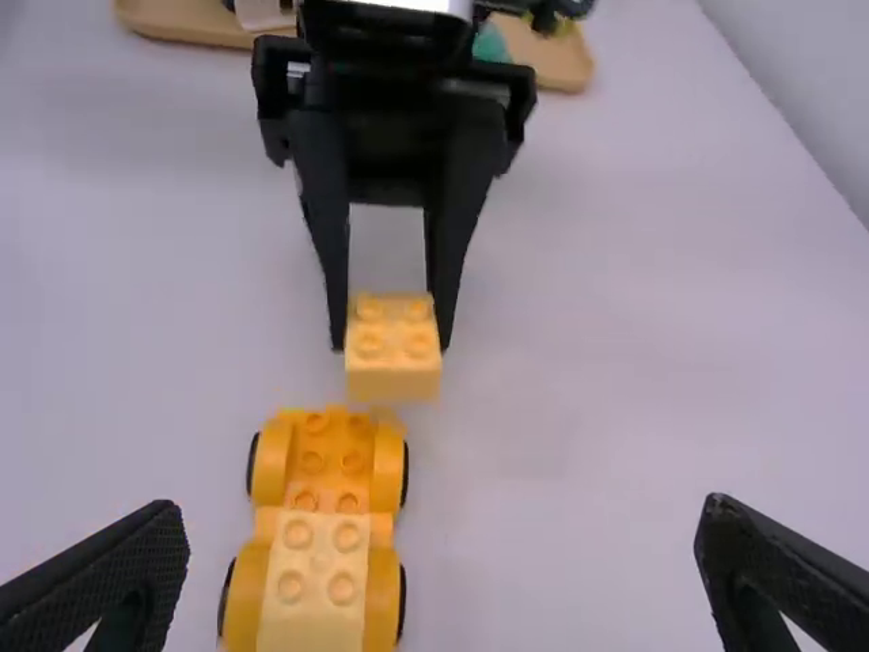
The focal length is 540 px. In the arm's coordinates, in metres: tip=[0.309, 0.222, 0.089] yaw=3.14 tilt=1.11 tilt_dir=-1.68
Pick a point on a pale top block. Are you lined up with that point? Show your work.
Pale top block: at (317, 576)
Going straight down, the gripper lands at: (382, 617)
Error right in the picture ≈ -0.022 m
Error up in the picture ≈ 0.010 m
Picture right, in the arm's axes = (cos(yaw), sin(yaw)) = (cos(3.14), sin(3.14)) = (-1.000, 0.002)
Picture up, in the arm's axes = (-sin(yaw), cos(yaw)) = (-0.002, -1.000)
Move = error right * picture right + error up * picture up = -0.022 * (-1.000, 0.002) + 0.010 * (-0.002, -1.000) = (0.022, -0.010) m
Goal = tip + move = (0.309, 0.222) + (0.022, -0.010) = (0.331, 0.212) m
Distance to move = sqrt(0.022^2 + (-0.010)^2) = 0.024 m
Lined up (within 0.02 m)? 0.024 >= 0.02, so no
